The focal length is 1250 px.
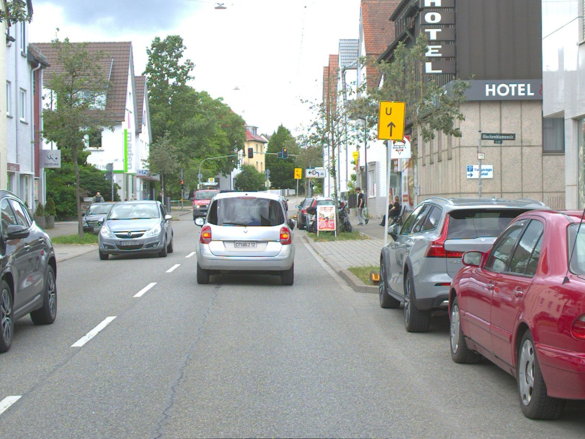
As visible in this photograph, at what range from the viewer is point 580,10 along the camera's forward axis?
24980 millimetres

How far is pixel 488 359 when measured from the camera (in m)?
10.6

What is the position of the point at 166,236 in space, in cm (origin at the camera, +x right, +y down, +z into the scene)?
(-319, 43, 3175)

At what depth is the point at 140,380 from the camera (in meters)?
10.4

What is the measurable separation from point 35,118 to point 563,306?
4685cm

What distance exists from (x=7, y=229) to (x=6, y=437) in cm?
657

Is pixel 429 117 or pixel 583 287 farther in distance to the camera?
pixel 429 117

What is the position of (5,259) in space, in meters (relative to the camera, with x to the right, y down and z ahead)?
(-2.84, 0.40, 12.34)

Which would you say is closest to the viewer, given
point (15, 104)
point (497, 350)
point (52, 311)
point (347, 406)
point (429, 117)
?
point (347, 406)

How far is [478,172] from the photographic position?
38560 millimetres

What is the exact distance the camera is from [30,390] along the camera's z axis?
991cm

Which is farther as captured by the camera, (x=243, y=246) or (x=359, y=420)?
(x=243, y=246)

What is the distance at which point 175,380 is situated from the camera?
10.5 meters

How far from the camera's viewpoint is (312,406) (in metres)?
9.20

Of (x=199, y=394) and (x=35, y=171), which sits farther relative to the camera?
(x=35, y=171)

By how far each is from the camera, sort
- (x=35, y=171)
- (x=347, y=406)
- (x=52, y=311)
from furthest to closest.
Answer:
(x=35, y=171)
(x=52, y=311)
(x=347, y=406)

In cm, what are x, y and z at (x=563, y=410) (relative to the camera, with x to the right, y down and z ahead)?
(176, 123, 817)

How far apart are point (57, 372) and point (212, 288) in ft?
32.8

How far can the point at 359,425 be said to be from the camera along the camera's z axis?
8534 mm

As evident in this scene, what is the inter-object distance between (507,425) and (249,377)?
2787mm

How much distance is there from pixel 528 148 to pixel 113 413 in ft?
102

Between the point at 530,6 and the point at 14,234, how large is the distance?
2808 cm

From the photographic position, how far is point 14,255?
41.4ft
